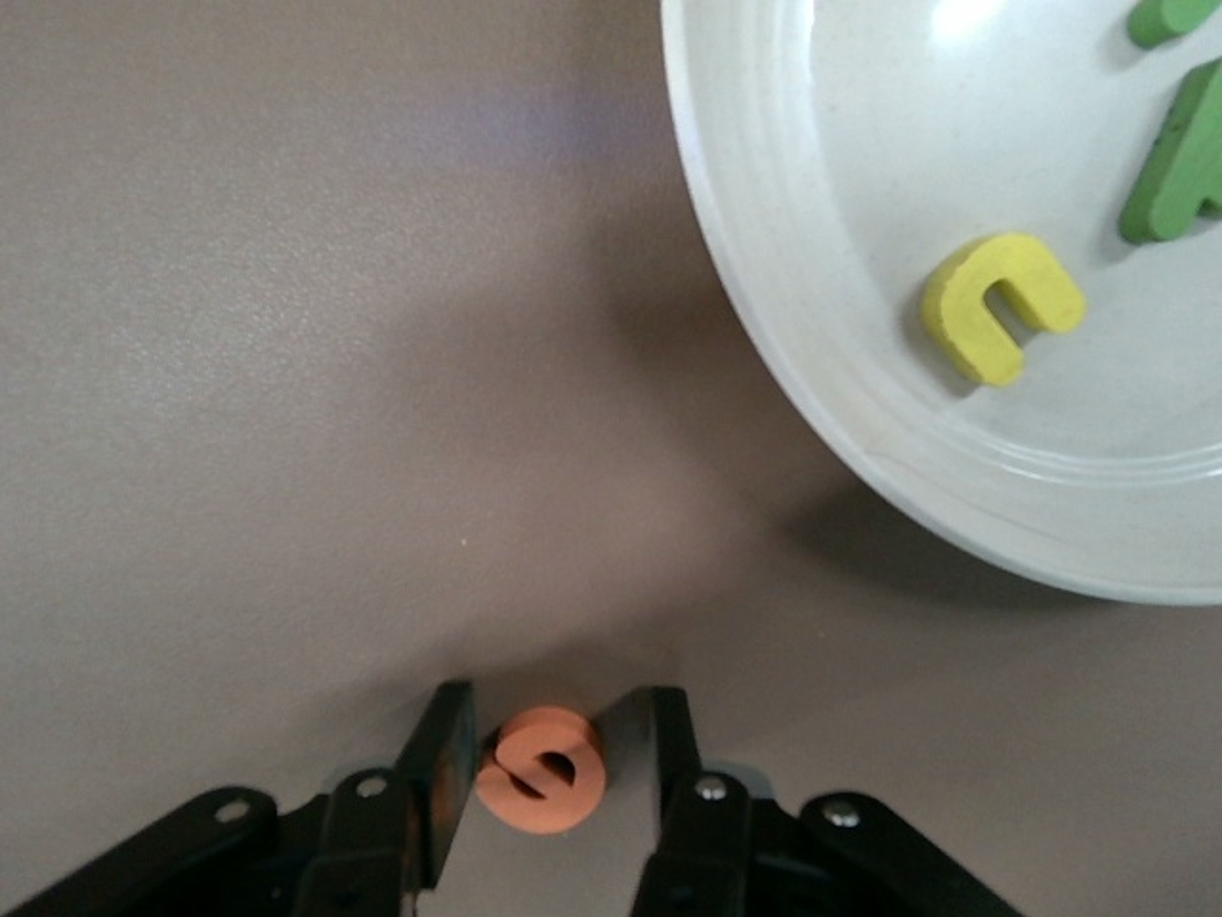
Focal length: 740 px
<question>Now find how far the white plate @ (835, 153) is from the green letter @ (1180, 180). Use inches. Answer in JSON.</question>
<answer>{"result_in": 2.5}</answer>
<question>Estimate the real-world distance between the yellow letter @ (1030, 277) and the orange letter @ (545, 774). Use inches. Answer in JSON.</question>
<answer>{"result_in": 5.2}</answer>
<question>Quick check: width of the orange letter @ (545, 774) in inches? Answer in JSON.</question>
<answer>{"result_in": 0.9}</answer>
